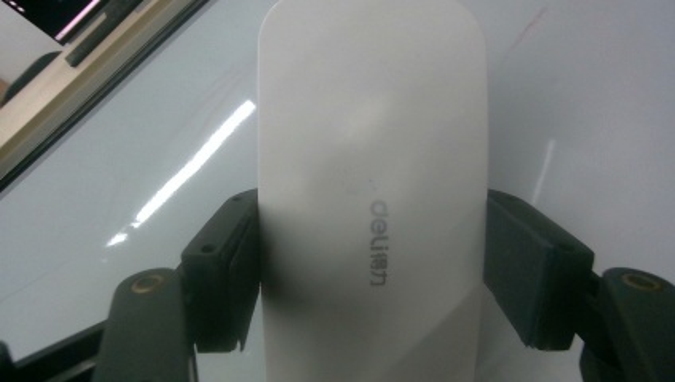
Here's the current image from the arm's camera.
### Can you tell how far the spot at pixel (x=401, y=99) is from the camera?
0.090 metres

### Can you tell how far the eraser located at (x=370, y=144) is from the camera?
0.090 metres

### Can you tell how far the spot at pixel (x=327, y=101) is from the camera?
0.089 metres

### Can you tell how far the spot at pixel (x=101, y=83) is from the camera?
1.058 metres

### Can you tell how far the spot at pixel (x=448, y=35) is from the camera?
0.090 metres

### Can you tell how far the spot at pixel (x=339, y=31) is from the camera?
0.089 metres

